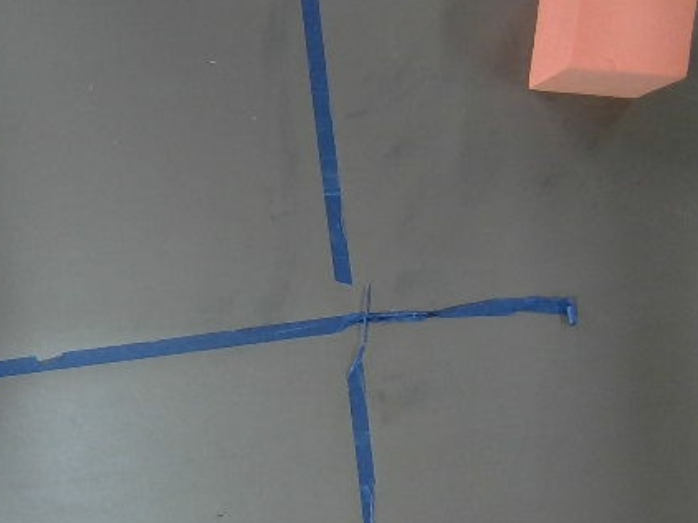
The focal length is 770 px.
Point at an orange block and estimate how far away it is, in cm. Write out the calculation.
Location: (617, 7)
Edges: (538, 13), (692, 27)
Size in pixels = sqrt((692 - 538)^2 + (27 - 13)^2) = 155 px
Physical size ≈ 8.0 cm
Depth = focal length * physical size / size in pixels = 770 * 8.0 / 155 = 39.7 cm
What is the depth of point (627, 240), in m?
0.455
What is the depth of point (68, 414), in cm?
47.2
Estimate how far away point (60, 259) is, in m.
0.459
